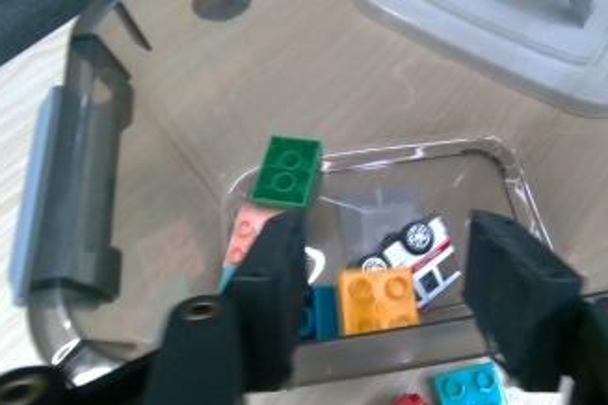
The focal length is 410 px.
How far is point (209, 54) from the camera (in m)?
0.32
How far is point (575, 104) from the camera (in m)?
0.28
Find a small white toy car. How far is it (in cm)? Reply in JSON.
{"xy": [419, 251], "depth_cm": 20.2}
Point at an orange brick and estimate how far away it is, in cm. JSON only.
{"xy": [376, 300], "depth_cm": 18.8}
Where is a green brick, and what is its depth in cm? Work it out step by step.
Pixel: (287, 169)
Edges: (261, 167), (318, 177)
Size in pixels = sqrt((318 - 261)^2 + (177 - 167)^2) = 58 px
Real size: about 3.5 cm
Depth = focal length * real size / size in pixels = 410 * 3.5 / 58 = 24.7 cm
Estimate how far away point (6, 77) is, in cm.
31.2
